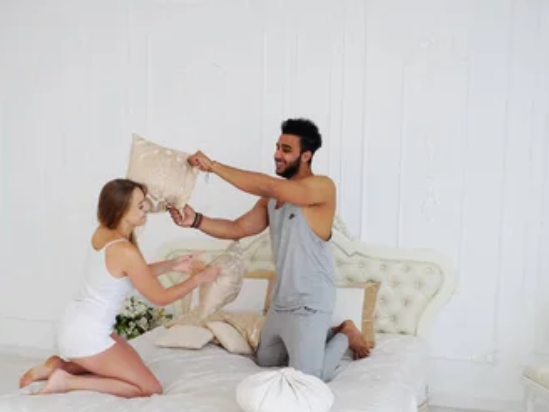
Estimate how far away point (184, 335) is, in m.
4.152
